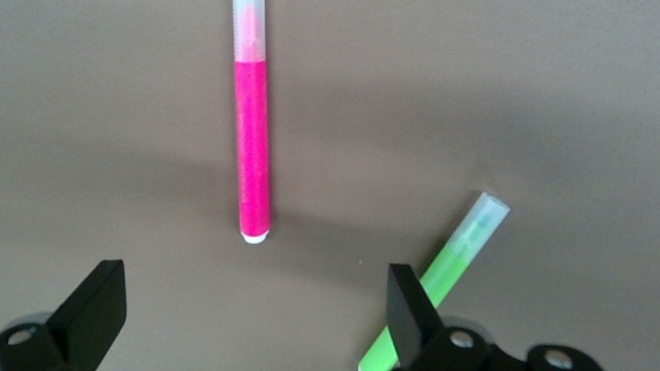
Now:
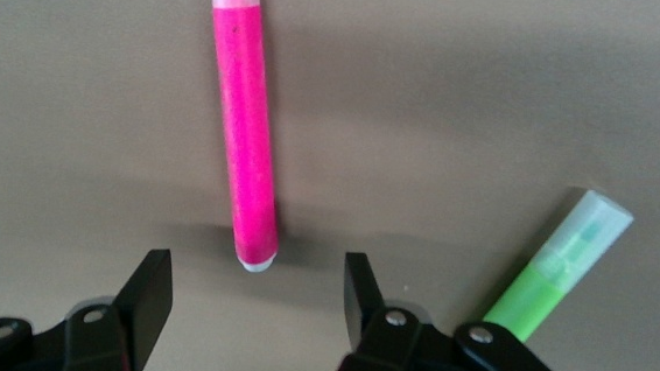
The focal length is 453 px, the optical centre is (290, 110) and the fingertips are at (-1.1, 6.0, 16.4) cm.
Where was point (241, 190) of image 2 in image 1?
[247, 184]
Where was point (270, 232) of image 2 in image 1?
[265, 215]
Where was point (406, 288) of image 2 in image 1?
[360, 263]
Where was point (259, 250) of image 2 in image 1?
[257, 227]
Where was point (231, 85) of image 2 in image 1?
[244, 112]
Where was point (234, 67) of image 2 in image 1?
[247, 100]
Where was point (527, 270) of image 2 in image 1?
[444, 249]
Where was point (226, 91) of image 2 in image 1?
[240, 115]
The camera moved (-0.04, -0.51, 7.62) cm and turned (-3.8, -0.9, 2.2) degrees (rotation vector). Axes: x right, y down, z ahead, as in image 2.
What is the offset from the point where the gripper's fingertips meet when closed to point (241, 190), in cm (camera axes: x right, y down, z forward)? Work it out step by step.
Match in image 1: (247, 184)
Lens distortion: small
With the camera's turn undone = (247, 184) rotated by (3.8, 0.9, -2.2) degrees = (257, 155)
Shift in y = 155 - 190 = -35 px
Pixels from centre = 155 - 110 = 45 px
Depth = (focal length × move down - pixels from centre × move ahead) / shift = (453 × (-0.51) - 45 × 7.62) / (-35) = (-231.03 - 342.9) / (-35) = -573.93 / (-35) = 16.4 cm
Right of the camera = (x - centre x) × depth / focal length = (241 - 290) × 16.4 / 453 = -1.8 cm
Down from the camera = (y - centre y) × depth / focal length = (190 - 110) × 16.4 / 453 = 2.9 cm
From the fingertips = (right, down, depth) - fingertips = (-1.8, 2.9, 16.4) - (-1.1, 6.0, 16.4) = (-0.7, -3.1, 0.0) cm
Would the fingertips close on that exact spot? no
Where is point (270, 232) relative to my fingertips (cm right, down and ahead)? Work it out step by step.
Match in image 1: (265, 215)
Lens distortion: small
With the camera's turn undone = (265, 215) rotated by (3.8, 0.9, -2.2) degrees = (276, 184)
Shift in y = 184 - 232 = -48 px
Pixels from centre = 184 - 110 = 74 px
Depth = (focal length × move down - pixels from centre × move ahead) / shift = (453 × (-0.51) - 74 × 7.62) / (-48) = (-231.03 - 563.88) / (-48) = -794.91 / (-48) = 16.6 cm
Right of the camera = (x - centre x) × depth / focal length = (270 - 290) × 16.6 / 453 = -0.7 cm
Down from the camera = (y - centre y) × depth / focal length = (232 - 110) × 16.6 / 453 = 4.5 cm
From the fingertips = (right, down, depth) - fingertips = (-0.7, 4.5, 16.6) - (-1.1, 6.0, 16.4) = (0.4, -1.5, 0.2) cm
Would the fingertips close on that exact spot? maybe
